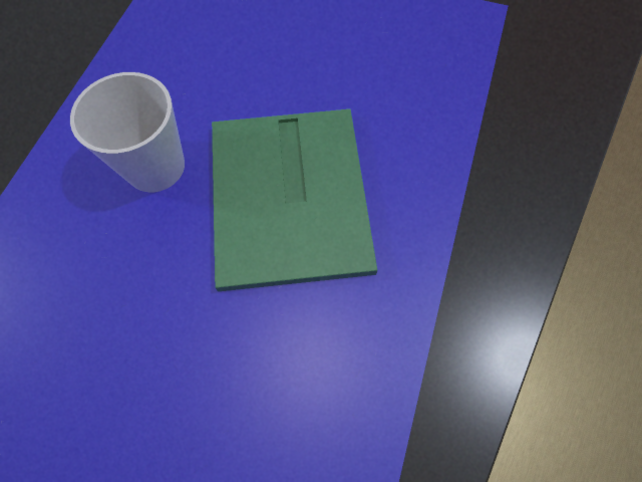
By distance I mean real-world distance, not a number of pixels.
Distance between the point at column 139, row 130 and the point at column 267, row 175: 12 centimeters
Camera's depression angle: 67 degrees
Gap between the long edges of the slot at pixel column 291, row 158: 2 centimeters
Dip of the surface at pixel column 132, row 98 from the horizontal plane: 81 degrees
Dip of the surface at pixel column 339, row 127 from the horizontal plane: 0 degrees
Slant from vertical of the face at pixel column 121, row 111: 9 degrees
